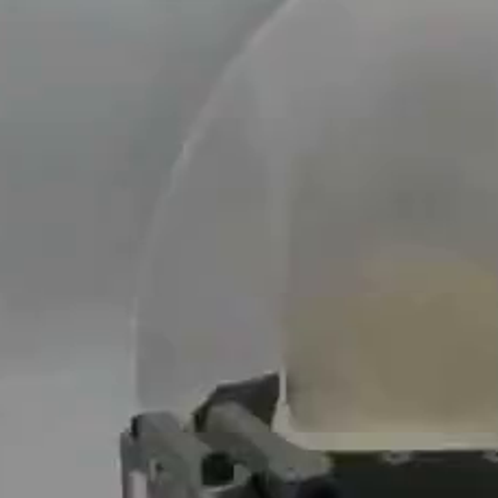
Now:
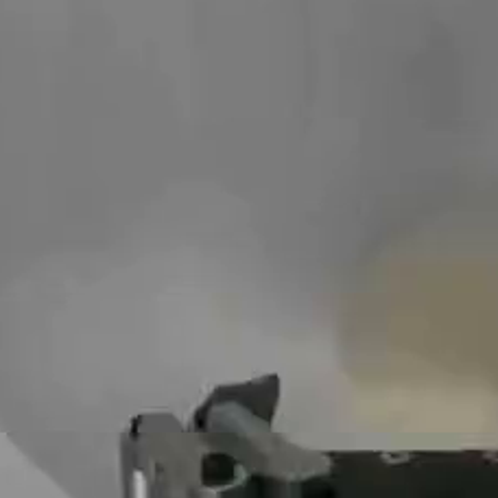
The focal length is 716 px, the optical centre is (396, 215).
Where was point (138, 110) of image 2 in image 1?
[361, 318]
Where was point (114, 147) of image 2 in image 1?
[335, 353]
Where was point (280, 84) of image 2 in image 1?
[496, 298]
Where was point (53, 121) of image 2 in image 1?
[282, 327]
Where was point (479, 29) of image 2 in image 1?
out of view
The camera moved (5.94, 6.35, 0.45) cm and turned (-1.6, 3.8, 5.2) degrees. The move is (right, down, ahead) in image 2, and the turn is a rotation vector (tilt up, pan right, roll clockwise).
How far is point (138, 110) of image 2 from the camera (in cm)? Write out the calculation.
Same point in image 1: (361, 318)
Lens distortion: small
Corrected for the turn = (361, 318) rotated by (1.6, -3.8, -5.2) degrees = (322, 303)
Shift in y = 303 - 110 = 193 px
Pixels from centre = 303 - 215 = 88 px
Depth = (focal length × move down - pixels from centre × move ahead) / shift = (716 × 6.35 - 88 × 0.45) / 193 = (4546.6 - 39.6) / 193 = 4507 / 193 = 23.4 cm
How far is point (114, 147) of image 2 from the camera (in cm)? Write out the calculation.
Same point in image 1: (335, 353)
Lens distortion: small
Corrected for the turn = (335, 353) rotated by (1.6, -3.8, -5.2) degrees = (299, 340)
Shift in y = 340 - 147 = 193 px
Pixels from centre = 340 - 215 = 125 px
Depth = (focal length × move down - pixels from centre × move ahead) / shift = (716 × 6.35 - 125 × 0.45) / 193 = (4546.6 - 56.25) / 193 = 4490.35 / 193 = 23.3 cm
